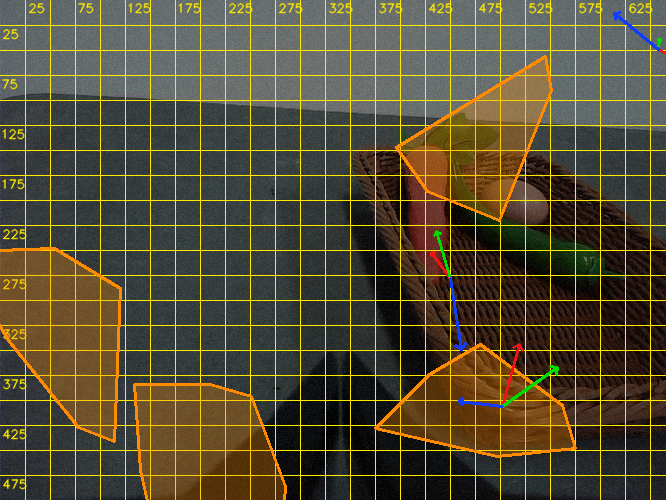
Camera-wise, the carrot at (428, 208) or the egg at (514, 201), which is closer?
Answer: the carrot
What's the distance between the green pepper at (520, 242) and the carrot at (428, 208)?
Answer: approx. 8.2 centimeters
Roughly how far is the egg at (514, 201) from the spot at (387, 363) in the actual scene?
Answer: approx. 20.7 centimeters
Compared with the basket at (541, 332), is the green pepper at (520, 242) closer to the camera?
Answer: no
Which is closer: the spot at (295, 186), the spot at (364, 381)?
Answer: the spot at (364, 381)
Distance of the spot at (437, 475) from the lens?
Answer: approx. 7.0 centimeters
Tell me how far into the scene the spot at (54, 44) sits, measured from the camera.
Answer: approx. 63.5 centimeters
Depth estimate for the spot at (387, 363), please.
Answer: approx. 29.6 centimeters
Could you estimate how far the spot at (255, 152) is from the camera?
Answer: approx. 56.6 centimeters
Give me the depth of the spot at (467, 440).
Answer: approx. 25.5 centimeters
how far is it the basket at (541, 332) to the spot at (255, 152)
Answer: approx. 38.3 centimeters
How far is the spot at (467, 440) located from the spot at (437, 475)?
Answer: approx. 20.4 centimeters
